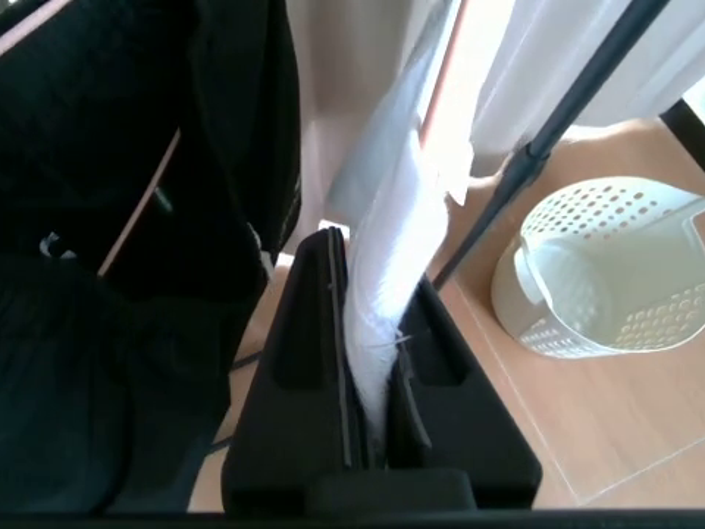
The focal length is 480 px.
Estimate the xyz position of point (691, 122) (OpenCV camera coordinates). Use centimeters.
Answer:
(93.0, -39.1, 136.8)

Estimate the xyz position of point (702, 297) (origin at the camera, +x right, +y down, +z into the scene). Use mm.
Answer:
(705, 67, 1003)

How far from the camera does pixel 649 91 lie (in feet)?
4.191

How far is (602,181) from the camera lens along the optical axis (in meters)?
1.059

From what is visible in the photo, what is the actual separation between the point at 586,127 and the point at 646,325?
0.587 meters

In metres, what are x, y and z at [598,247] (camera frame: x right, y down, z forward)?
(0.612, -0.043, 1.227)

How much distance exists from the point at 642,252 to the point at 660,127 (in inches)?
20.06

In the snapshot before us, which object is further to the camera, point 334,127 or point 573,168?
point 573,168

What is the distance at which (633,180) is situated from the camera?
105.7 cm

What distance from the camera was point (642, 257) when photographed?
3.802 ft

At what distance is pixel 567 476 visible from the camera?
1.168 meters

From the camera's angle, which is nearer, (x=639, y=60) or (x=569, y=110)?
(x=569, y=110)

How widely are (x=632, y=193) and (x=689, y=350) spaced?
49.3 centimetres

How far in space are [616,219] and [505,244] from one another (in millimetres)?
282

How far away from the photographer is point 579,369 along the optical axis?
1256mm

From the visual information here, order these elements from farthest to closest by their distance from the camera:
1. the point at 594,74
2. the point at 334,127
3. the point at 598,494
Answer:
the point at 598,494, the point at 334,127, the point at 594,74

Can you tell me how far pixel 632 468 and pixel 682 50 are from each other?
0.979 meters

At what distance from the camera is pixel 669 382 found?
1.257 meters

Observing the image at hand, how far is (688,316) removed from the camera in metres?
1.014

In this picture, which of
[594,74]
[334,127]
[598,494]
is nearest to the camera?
[594,74]

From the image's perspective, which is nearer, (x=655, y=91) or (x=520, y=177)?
(x=520, y=177)

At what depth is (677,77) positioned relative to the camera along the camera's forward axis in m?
1.250

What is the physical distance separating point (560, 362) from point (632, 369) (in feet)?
0.601
